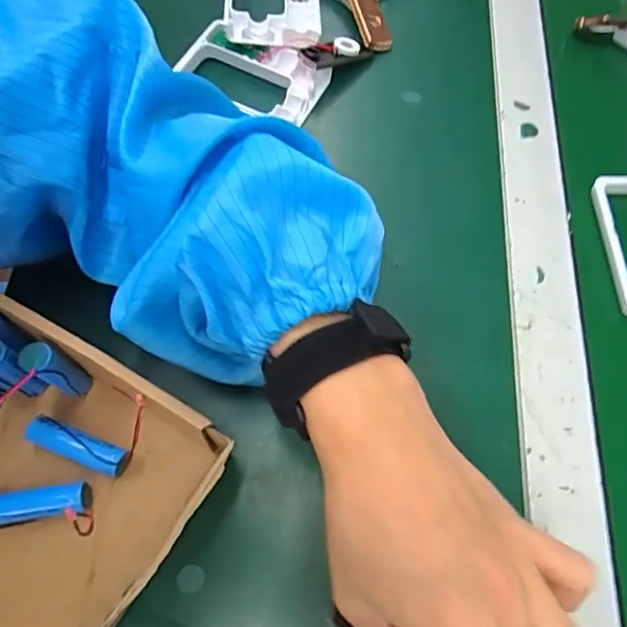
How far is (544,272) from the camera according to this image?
1.062 feet

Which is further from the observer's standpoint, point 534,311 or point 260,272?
point 534,311

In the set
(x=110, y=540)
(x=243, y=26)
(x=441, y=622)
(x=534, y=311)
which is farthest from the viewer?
(x=243, y=26)

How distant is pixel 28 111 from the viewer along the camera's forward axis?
8.49 inches

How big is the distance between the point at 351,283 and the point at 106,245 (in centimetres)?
13.1

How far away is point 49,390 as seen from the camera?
0.29 metres

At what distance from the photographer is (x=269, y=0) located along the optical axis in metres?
0.43

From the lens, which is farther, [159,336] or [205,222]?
[159,336]

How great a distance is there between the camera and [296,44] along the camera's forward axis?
1.224 feet

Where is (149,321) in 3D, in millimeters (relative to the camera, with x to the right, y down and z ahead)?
(-72, 3, 239)

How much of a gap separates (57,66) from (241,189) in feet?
0.33

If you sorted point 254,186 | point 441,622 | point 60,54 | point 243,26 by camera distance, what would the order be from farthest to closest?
point 243,26 → point 60,54 → point 254,186 → point 441,622

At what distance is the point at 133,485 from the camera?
0.27 metres

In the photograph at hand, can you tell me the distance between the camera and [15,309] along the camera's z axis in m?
0.25

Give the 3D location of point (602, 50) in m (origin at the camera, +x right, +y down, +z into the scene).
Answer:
(0.238, -0.217, 0.425)

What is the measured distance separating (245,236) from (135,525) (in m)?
0.16

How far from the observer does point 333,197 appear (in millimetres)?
217

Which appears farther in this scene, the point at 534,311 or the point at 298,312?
the point at 534,311

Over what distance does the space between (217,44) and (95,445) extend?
281 mm

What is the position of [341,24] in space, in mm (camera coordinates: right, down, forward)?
(23, -232, 422)

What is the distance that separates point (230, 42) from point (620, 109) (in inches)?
51.06

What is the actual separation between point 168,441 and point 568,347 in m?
0.23

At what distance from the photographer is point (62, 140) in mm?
224
